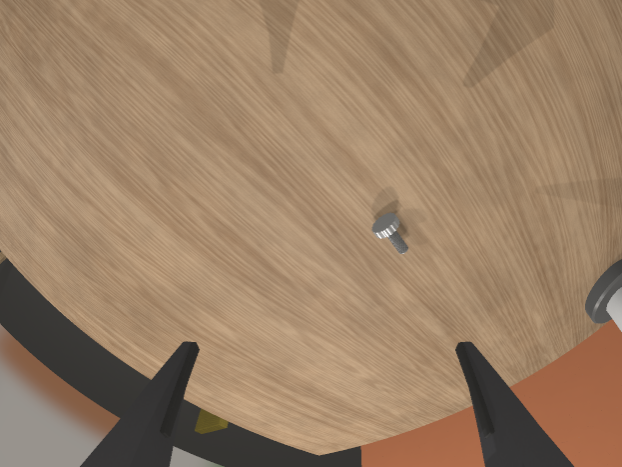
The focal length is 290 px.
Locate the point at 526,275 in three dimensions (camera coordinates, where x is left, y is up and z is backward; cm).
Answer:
(-19.7, -3.7, -21.6)

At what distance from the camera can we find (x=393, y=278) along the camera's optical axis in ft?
0.744

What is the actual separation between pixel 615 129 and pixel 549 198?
0.094 m

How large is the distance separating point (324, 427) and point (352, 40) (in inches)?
19.07

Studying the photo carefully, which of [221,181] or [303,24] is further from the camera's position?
[221,181]

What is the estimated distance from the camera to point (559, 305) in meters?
0.234

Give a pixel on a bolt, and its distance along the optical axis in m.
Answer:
(388, 229), 0.183 m

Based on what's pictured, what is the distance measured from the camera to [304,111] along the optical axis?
16.7 cm

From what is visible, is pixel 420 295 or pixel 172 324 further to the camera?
pixel 172 324

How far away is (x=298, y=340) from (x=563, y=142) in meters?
0.291

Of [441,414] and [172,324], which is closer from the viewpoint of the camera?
[172,324]

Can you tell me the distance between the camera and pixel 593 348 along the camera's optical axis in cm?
33.6

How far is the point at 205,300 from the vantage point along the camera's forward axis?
0.256 meters

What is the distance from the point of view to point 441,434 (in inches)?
18.70

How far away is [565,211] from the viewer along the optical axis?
180 millimetres

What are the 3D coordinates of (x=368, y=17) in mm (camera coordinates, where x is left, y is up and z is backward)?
(-31, 123, -134)

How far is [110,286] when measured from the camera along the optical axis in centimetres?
26.2

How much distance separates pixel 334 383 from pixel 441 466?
387 mm
